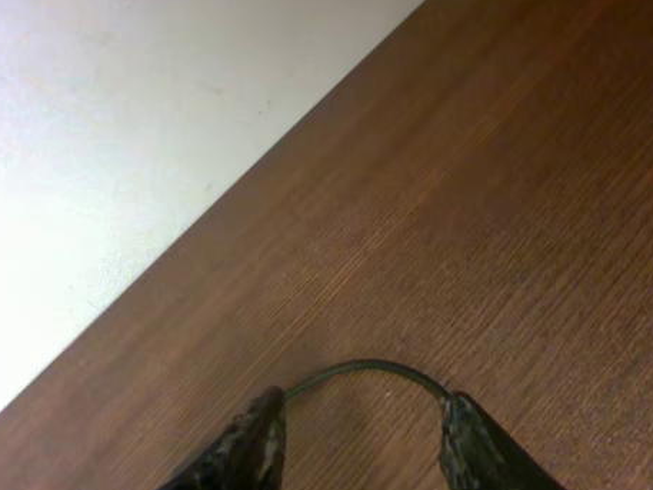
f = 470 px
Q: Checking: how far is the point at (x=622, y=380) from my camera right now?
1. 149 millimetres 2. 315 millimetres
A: 1
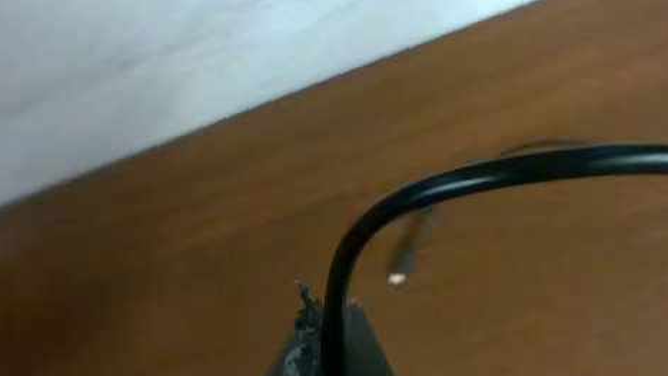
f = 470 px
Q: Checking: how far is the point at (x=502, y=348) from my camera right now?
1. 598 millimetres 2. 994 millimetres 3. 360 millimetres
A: 3
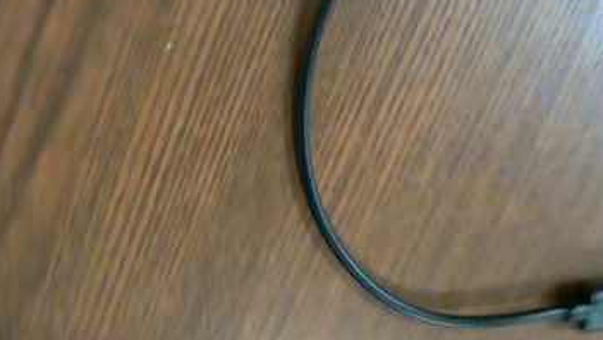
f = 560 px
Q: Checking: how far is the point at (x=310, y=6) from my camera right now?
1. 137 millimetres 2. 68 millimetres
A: 1
